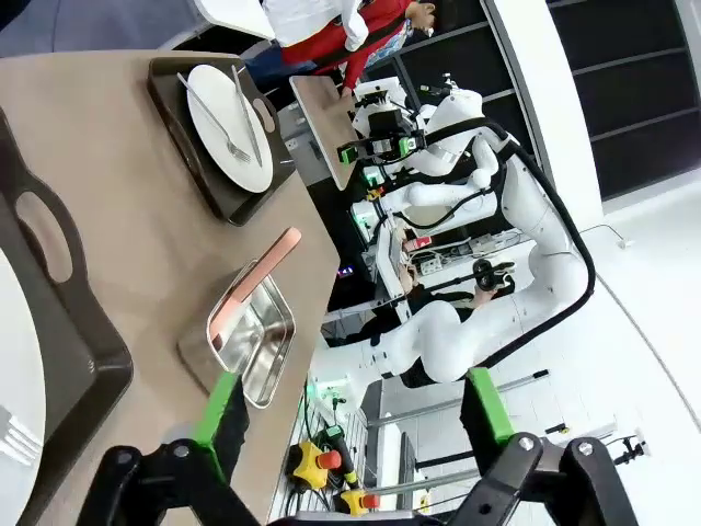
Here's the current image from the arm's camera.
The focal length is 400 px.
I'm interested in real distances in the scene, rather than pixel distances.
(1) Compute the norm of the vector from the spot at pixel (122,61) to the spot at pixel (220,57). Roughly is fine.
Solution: 31 centimeters
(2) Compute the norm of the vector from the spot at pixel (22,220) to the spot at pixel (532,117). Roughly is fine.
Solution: 459 centimeters
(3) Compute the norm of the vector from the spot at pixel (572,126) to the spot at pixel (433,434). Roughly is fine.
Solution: 357 centimeters
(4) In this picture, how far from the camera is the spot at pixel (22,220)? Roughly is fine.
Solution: 25 centimeters
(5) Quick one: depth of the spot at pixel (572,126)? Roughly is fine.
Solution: 381 centimeters
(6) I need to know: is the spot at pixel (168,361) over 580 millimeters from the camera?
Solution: no
